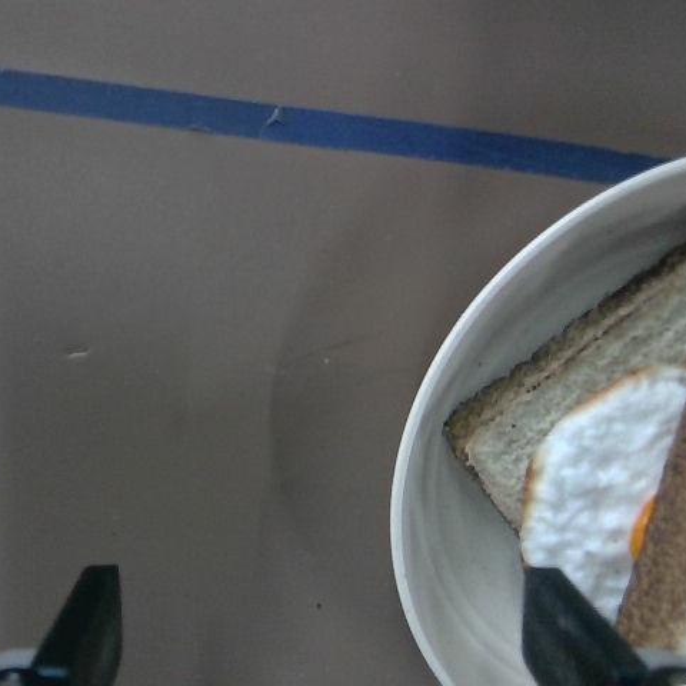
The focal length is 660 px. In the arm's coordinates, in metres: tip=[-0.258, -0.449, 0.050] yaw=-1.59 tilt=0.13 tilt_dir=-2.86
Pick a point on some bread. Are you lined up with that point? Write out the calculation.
Bread: at (656, 320)
Where the gripper would land: (298, 489)
Offset right in the picture ≈ 0.098 m
Offset up in the picture ≈ 0.056 m
Picture right, in the arm's axes = (cos(yaw), sin(yaw)) = (cos(-1.59), sin(-1.59)) = (-0.019, -1.000)
Picture up, in the arm's axes = (-sin(yaw), cos(yaw)) = (1.000, -0.019)
Move = offset right · picture right + offset up · picture up = 0.098 · (-0.019, -1.000) + 0.056 · (1.000, -0.019) = (0.054, -0.099) m
New position = tip + move = (-0.258, -0.449) + (0.054, -0.099) = (-0.204, -0.548) m
Length of the move = √(0.054² + (-0.099)²) = 0.113 m
Lined up (within 0.02 m)? 0.113 ≥ 0.02, so no
